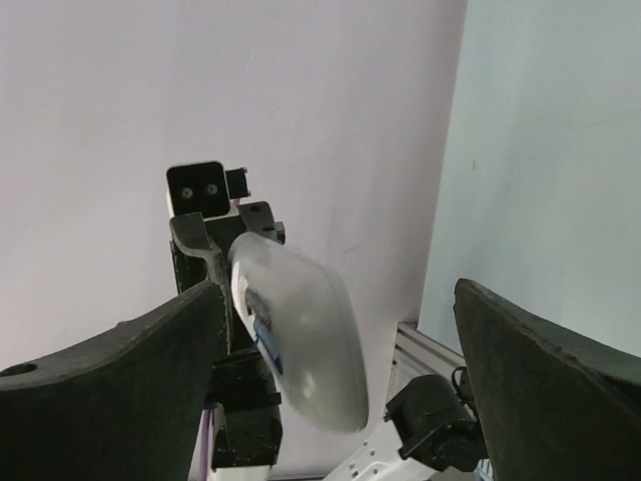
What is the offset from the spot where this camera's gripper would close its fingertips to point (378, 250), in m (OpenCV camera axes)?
(0.098, -0.001, 0.618)

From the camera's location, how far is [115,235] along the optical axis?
25.42 inches

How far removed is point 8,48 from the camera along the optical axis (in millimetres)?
589

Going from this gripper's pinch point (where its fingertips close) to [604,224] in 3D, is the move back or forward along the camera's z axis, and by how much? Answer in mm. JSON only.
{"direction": "forward", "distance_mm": 263}

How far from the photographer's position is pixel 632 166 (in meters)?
0.391

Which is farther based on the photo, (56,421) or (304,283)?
(304,283)

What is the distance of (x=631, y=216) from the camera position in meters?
0.386

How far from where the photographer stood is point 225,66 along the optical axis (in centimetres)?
66.9

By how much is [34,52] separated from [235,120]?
27.8cm

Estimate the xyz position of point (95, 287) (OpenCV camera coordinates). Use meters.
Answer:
(-0.329, 0.068, 0.643)

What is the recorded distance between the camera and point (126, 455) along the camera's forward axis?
0.085 meters

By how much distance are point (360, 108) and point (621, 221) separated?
0.455 m

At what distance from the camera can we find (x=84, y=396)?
0.071 meters

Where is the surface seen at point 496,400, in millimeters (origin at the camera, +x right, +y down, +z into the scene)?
(46, 41, 109)

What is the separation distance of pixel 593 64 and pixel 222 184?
414 millimetres

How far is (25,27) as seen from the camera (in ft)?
1.943

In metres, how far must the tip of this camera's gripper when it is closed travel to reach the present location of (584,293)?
0.382

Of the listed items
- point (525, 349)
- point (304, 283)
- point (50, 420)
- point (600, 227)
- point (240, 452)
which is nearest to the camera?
point (50, 420)

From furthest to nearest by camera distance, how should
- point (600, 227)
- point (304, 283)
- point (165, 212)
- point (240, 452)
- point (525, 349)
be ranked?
point (165, 212)
point (600, 227)
point (240, 452)
point (304, 283)
point (525, 349)

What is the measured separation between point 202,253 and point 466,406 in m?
0.376

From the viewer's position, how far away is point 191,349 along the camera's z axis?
0.121m

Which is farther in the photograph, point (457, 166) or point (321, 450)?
point (321, 450)

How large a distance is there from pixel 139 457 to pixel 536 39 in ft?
2.048

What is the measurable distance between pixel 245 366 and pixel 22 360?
47.4 cm

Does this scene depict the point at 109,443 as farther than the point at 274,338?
No

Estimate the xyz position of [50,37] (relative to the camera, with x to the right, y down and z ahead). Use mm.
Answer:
(-369, -277, 601)

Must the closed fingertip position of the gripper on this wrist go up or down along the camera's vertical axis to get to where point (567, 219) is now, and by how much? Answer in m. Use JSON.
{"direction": "up", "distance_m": 0.040}
